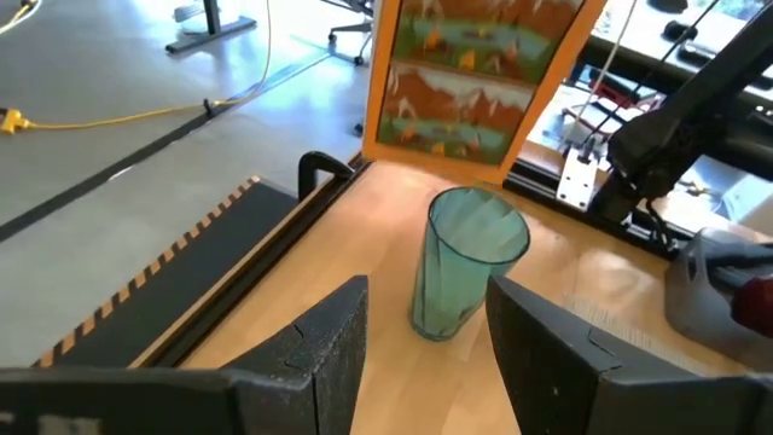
<question>How big is the gap between the gripper tips and the blue cup? No need to be exact. Use a full sentence.</question>
<answer>The blue cup is located 29 centimetres from the end effector's fingertips.</answer>
